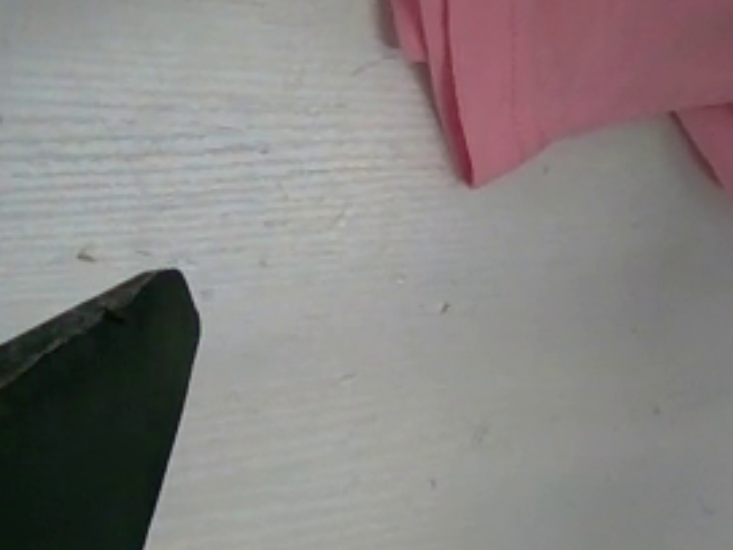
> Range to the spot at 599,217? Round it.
30 centimeters.
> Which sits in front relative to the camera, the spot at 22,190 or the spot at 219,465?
The spot at 22,190.
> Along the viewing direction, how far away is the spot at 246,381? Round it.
27 centimeters.
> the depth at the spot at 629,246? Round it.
31 centimeters.
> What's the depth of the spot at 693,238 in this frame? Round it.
32 centimeters.
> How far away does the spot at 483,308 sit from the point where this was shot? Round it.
29 centimeters.
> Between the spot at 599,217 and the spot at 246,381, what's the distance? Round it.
11 centimeters.
